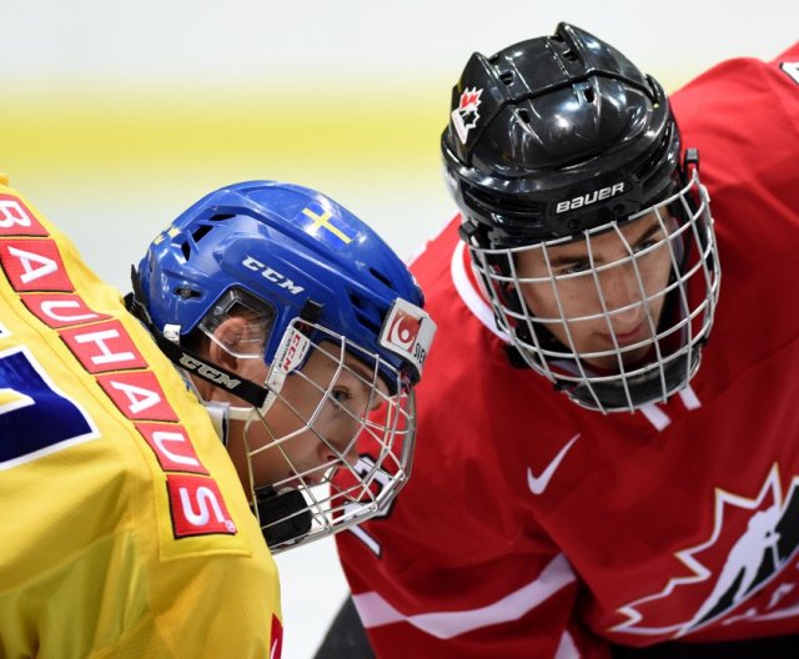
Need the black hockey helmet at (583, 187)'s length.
35 cm
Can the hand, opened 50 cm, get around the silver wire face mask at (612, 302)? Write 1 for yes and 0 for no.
1
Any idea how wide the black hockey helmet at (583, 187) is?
22 cm
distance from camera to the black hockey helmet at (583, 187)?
181 cm
